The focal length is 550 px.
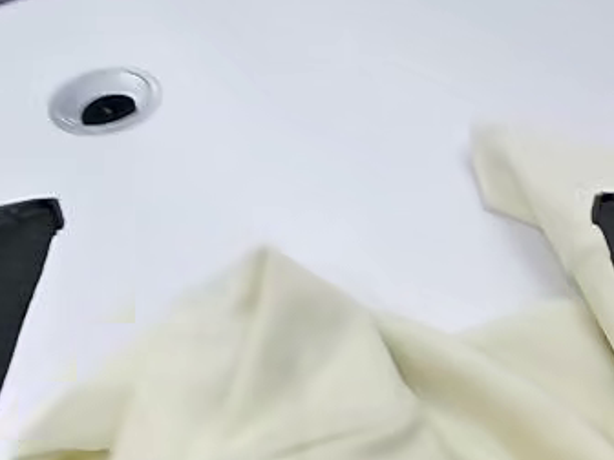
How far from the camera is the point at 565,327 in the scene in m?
0.222

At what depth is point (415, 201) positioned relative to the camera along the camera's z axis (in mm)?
281

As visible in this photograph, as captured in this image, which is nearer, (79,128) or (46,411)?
(46,411)

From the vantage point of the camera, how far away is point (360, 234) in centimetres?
27.0

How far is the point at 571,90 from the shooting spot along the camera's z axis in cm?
33.3

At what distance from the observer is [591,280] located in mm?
235

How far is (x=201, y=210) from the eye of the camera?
11.44 inches

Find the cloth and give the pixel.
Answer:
[388, 431]

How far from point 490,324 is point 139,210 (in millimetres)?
183

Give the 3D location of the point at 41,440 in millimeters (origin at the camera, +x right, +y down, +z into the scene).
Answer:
(-94, 76, 216)

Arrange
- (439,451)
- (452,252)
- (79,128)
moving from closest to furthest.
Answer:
(439,451)
(452,252)
(79,128)

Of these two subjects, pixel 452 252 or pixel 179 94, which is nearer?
pixel 452 252

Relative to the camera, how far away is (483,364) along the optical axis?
21.3 centimetres

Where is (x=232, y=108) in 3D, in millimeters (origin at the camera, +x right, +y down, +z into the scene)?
(-45, -75, 344)

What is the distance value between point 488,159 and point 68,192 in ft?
0.744

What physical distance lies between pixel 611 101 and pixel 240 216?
237 millimetres

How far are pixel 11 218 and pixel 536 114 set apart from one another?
0.301 metres

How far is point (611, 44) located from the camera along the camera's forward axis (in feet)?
1.200
